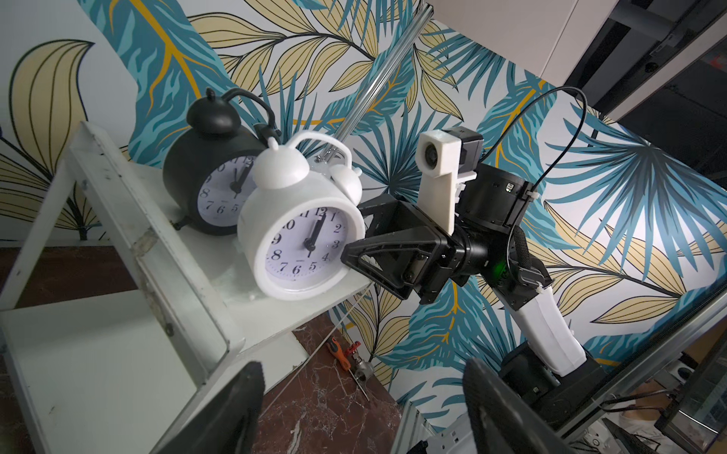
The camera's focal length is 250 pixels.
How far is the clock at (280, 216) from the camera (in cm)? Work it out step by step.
True span ≈ 8.2 cm
Edges: (239, 220), (358, 210)
Span in pixels = √((358 − 239)² + (220 − 210)²) = 119 px
Depth = focal length × true span ÷ span in pixels = 250 × 8.2 ÷ 119 = 17.2 cm
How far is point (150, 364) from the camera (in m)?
0.278
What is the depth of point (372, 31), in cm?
75.3
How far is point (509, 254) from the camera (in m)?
0.294
